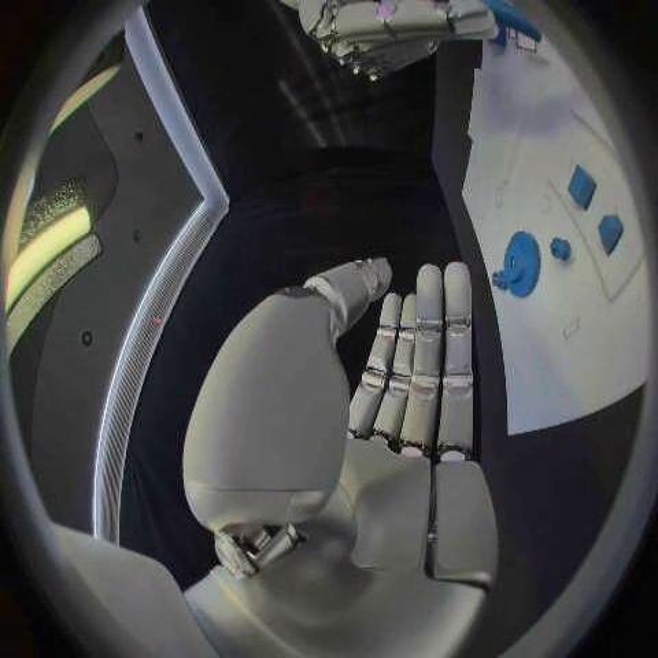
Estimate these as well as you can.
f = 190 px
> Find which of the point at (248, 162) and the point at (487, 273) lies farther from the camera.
The point at (248, 162).
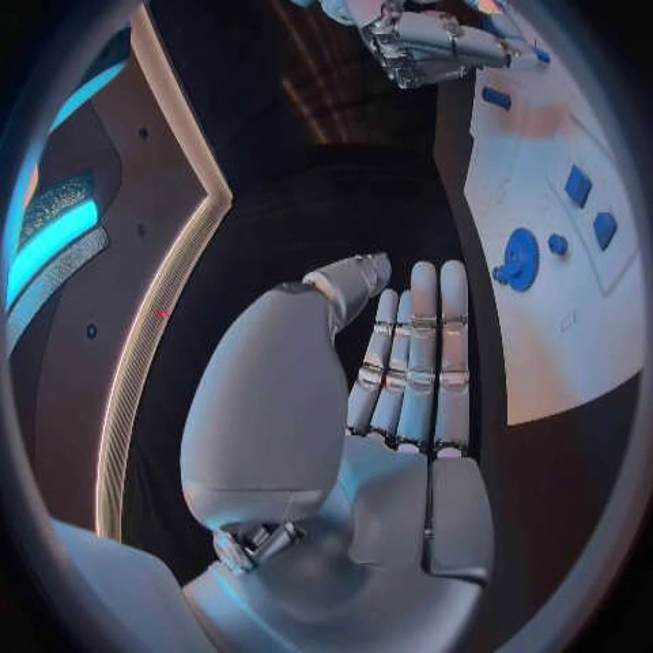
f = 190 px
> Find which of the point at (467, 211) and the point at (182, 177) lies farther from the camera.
The point at (182, 177).
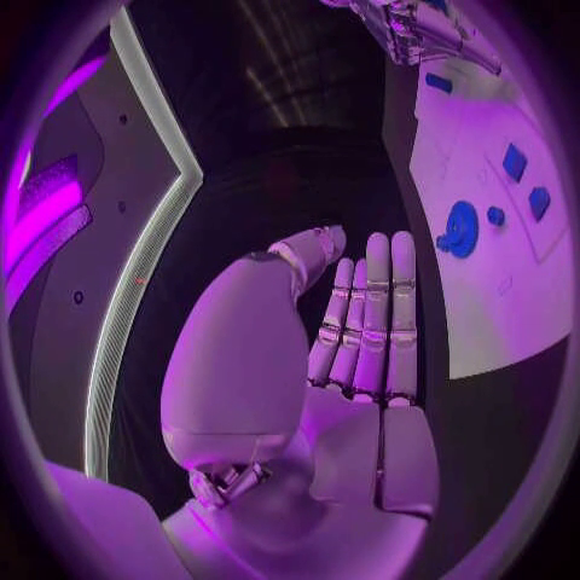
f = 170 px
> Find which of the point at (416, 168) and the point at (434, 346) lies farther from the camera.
The point at (416, 168).
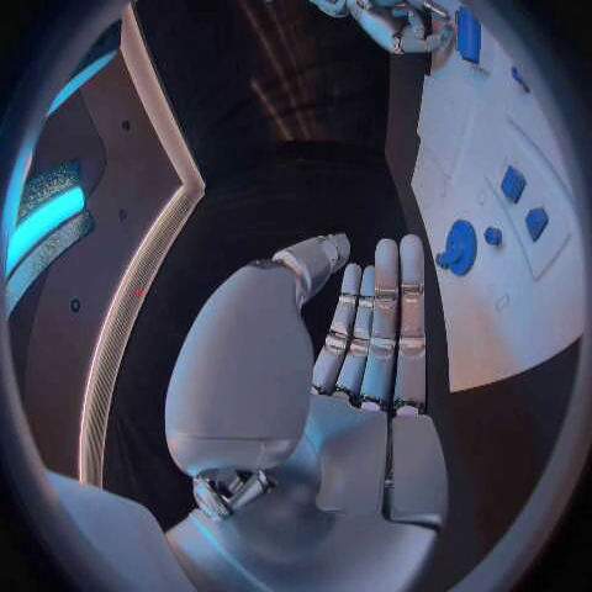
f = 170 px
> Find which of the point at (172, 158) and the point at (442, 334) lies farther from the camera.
The point at (172, 158).
